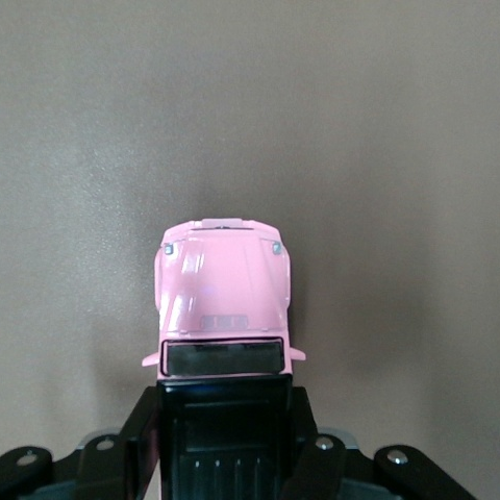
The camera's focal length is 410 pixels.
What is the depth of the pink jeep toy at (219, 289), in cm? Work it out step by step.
Physical span ≈ 5.9 cm
Endpoints: (216, 219), (224, 376)
Apparent span = √((224 − 216)² + (376 − 219)²) = 157 px
Depth = focal length × physical span / apparent span = 410 × 5.9 / 157 = 15.4 cm
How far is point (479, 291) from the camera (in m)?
0.188
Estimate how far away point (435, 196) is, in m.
0.184
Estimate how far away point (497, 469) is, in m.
0.192
